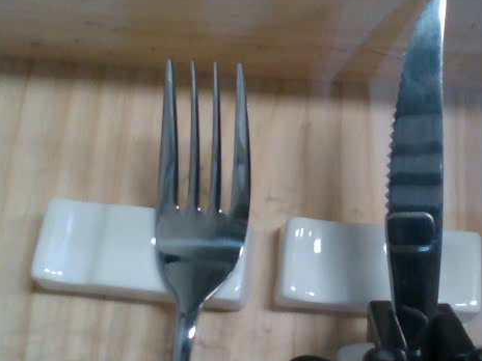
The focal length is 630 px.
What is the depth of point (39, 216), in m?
0.237
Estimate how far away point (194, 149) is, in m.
0.223
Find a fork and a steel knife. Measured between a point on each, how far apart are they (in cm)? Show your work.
Fork: at (203, 216), depth: about 21.7 cm
Steel knife: at (418, 144), depth: about 17.1 cm
Offset across the image: about 6.8 cm
Depth offset = 21.7 - 17.1 = 4.6 cm
Straight-line distance = sqrt(offset across the image^2 + depth offset^2) = sqrt(6.8^2 + 4.6^2) = 8.2 cm
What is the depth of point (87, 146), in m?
0.246
